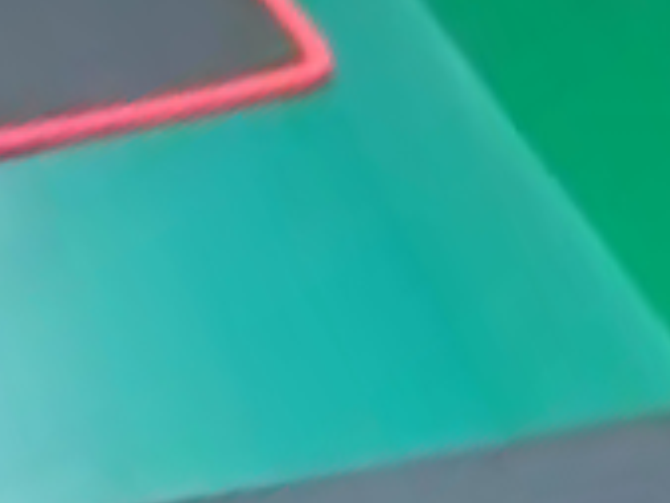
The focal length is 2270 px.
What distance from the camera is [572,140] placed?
148.8 centimetres

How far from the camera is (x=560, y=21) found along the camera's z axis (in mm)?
1445

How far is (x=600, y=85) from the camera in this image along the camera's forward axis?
1465 millimetres

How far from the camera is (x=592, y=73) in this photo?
145.8 cm

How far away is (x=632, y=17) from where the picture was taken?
4.719 feet

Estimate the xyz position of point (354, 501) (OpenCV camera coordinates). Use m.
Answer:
(0.005, 0.061, 0.553)

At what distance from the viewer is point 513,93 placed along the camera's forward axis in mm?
1460

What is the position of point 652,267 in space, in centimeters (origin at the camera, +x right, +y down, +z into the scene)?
(21.5, 1.1, 153.6)

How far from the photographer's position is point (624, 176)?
59.34 inches

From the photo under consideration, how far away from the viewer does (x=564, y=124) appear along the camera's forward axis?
4.847ft

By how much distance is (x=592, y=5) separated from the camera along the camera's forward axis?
1439 mm
